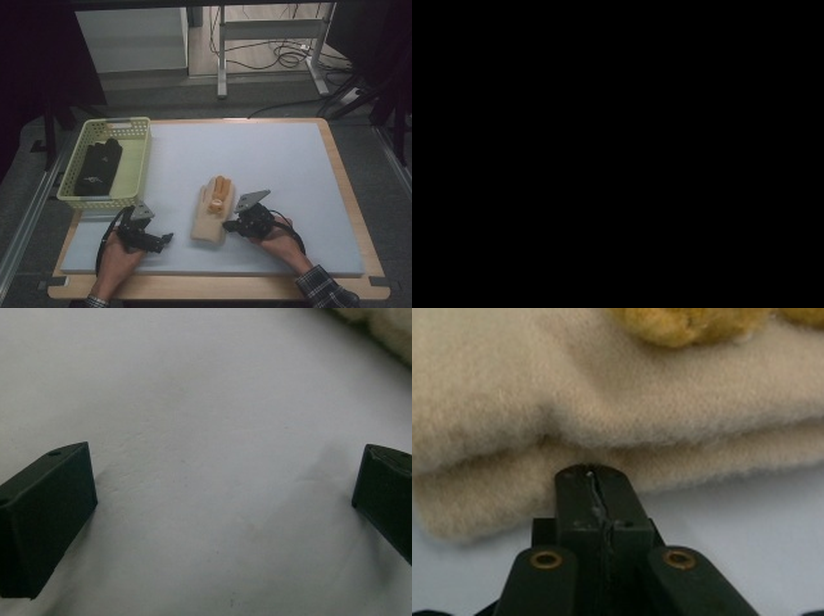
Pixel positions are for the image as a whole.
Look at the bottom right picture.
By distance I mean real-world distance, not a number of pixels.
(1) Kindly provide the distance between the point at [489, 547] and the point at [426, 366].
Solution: It's about 46 mm.
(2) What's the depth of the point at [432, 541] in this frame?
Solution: Close to 96 mm.
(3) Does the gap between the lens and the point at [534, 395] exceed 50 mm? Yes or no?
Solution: yes
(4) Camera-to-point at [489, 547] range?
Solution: Close to 93 mm.
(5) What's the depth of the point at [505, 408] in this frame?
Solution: Estimated at 82 mm.
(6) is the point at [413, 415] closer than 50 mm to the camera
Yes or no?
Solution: no
